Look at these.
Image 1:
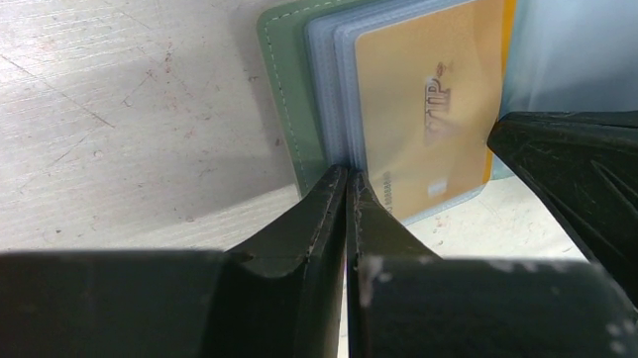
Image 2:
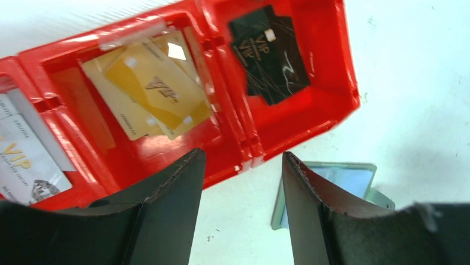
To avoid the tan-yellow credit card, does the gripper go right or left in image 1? left
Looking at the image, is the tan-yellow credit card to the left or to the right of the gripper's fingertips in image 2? left
